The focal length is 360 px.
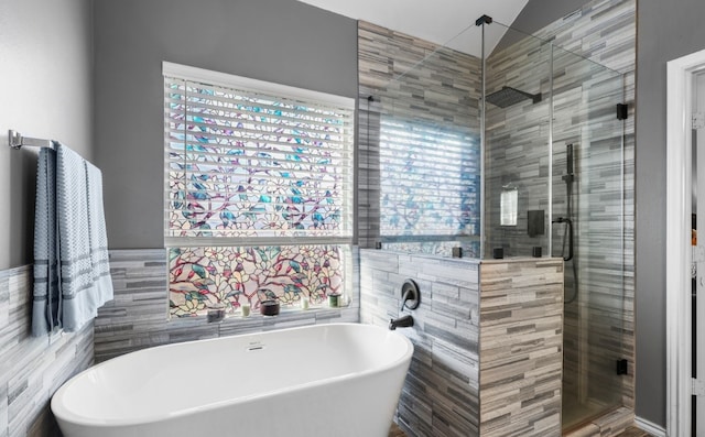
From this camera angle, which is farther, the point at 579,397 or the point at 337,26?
the point at 337,26

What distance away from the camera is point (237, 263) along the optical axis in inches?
95.2

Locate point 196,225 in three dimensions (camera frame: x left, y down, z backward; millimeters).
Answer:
(981, 42, -2250)

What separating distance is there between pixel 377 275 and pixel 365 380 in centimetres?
96

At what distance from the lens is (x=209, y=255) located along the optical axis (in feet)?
7.72

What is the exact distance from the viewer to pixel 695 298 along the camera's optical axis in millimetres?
2021

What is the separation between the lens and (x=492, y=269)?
1.71 metres

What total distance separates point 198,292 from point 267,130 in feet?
3.83

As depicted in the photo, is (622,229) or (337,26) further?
(337,26)

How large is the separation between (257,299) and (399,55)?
2.19 m

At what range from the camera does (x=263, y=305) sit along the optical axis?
2355 millimetres

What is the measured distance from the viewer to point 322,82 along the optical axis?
2.63 m

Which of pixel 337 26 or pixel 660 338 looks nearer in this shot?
pixel 660 338

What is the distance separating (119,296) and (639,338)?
3.13m

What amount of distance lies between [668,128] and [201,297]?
3000mm

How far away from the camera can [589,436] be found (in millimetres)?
2043

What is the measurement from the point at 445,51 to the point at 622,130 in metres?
1.25

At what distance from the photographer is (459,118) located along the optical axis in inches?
82.0

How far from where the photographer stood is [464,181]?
6.57 feet

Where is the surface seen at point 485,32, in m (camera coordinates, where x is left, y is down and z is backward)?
(-0.66, -0.93, -1.79)

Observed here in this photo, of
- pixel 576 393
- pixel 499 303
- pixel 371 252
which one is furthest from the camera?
pixel 371 252

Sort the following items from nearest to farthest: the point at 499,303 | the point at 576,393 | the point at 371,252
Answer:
the point at 499,303 < the point at 576,393 < the point at 371,252

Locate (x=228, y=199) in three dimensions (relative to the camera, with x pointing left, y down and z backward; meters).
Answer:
(0.81, -0.12, -2.33)
